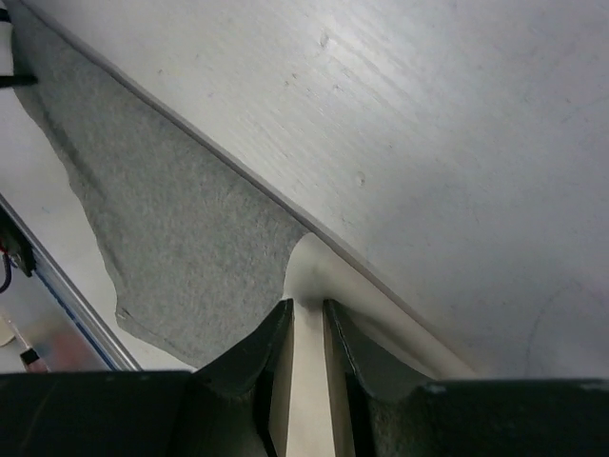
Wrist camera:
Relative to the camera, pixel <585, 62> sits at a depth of 0.07 metres.
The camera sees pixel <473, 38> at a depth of 0.08 metres.
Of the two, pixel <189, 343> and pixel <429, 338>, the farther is pixel <189, 343>.
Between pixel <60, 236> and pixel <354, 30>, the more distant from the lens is pixel <60, 236>.
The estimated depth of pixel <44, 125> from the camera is 0.25 metres.
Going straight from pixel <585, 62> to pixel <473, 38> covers 0.02 metres.
